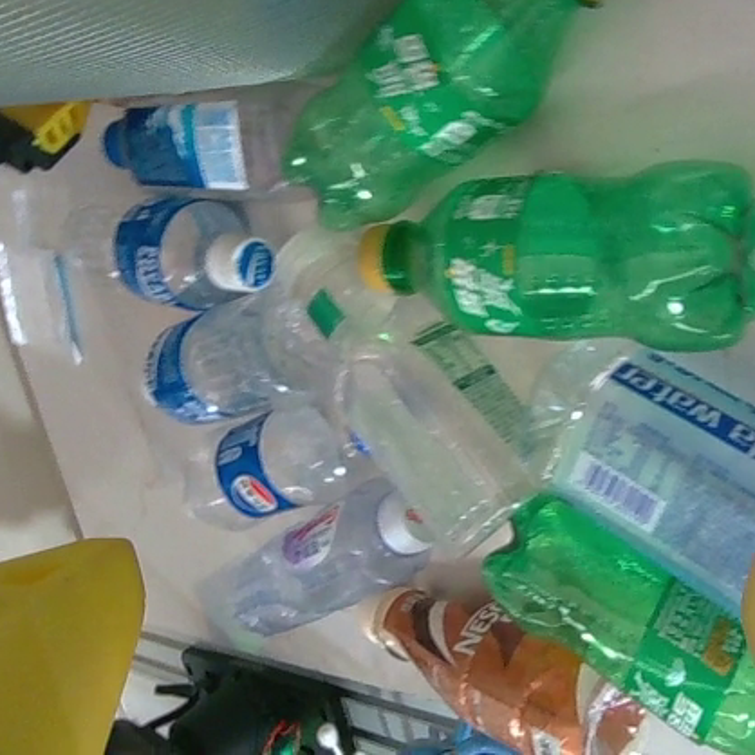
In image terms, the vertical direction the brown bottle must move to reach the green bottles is up.
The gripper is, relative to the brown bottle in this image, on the left.
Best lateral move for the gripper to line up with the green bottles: right.
